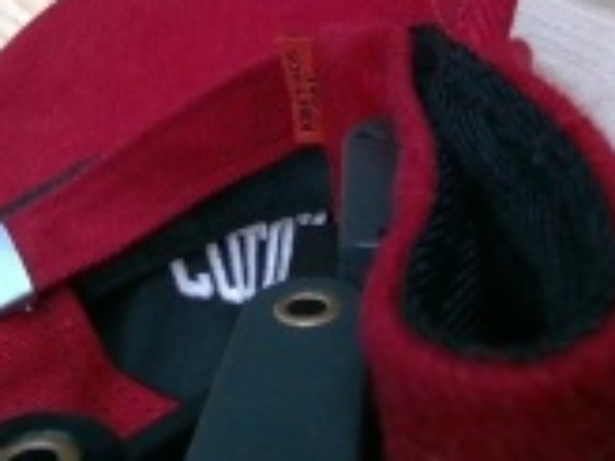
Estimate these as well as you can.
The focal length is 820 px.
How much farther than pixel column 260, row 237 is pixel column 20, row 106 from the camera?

5.4 centimetres

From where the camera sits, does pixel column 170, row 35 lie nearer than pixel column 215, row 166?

no

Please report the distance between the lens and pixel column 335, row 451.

6.4 centimetres

